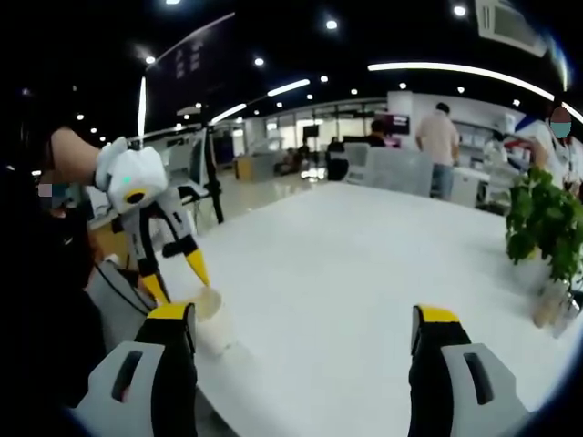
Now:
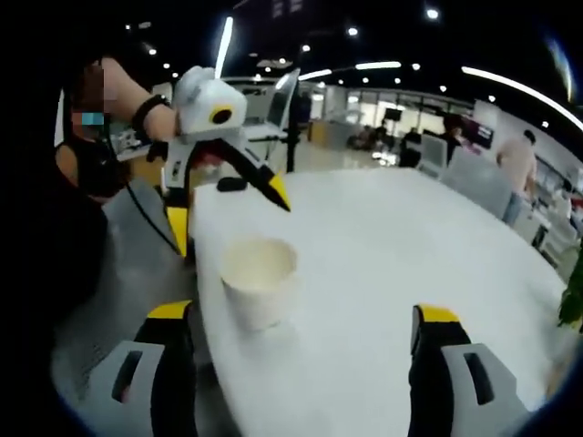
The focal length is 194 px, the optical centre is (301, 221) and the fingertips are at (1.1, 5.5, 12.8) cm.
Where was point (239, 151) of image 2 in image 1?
[168, 219]
